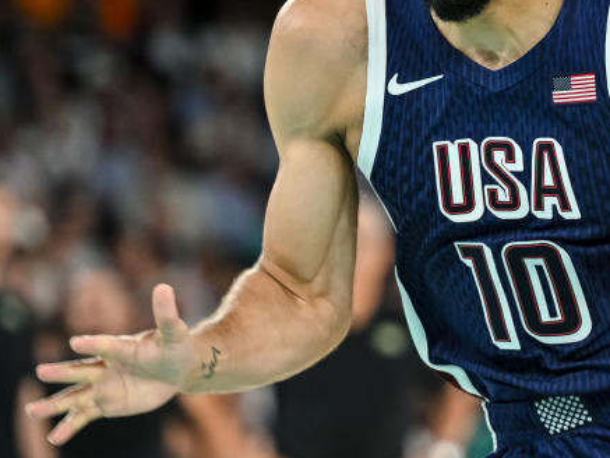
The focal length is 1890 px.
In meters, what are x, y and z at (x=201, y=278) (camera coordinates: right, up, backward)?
(-0.72, -0.34, -13.25)

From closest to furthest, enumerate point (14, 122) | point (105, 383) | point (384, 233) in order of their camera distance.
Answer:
point (105, 383) → point (384, 233) → point (14, 122)

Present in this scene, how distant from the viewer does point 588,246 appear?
410cm

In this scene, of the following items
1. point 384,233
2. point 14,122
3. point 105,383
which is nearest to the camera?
point 105,383

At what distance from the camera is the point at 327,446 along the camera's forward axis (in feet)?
28.7

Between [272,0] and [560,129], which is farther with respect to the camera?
[272,0]

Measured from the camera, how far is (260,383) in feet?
14.5

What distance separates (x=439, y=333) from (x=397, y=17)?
73 centimetres

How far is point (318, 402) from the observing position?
8823 mm

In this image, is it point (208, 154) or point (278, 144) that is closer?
point (278, 144)

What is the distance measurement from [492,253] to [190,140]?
34.1 feet

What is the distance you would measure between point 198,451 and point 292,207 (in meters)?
5.57

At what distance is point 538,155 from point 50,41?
10.7 meters

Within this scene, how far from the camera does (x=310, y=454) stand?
8744 millimetres

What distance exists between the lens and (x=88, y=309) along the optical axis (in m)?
9.30

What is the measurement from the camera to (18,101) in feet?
45.6

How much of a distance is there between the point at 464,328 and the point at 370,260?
167 inches

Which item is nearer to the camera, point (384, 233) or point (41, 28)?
point (384, 233)

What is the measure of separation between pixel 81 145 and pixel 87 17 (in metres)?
1.41

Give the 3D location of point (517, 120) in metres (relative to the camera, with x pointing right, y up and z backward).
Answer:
(0.47, 0.24, -4.14)

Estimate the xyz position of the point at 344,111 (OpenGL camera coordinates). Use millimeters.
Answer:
(90, 272, -4360)

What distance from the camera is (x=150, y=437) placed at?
950 cm

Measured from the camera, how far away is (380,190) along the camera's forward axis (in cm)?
432
